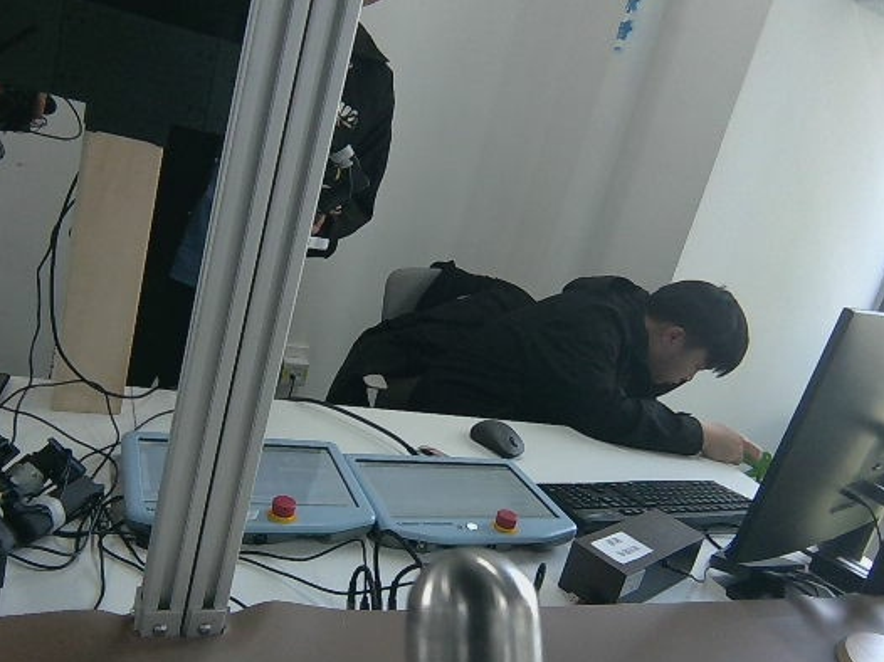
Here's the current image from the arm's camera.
1. If I'm looking through this camera, how far away is the wooden stand seen at x=120, y=168?
About 103.0 cm.
2. What is the length of the wooden stand seen at x=120, y=168 at its widest or tallest, whichever is longer?
About 33.7 cm.
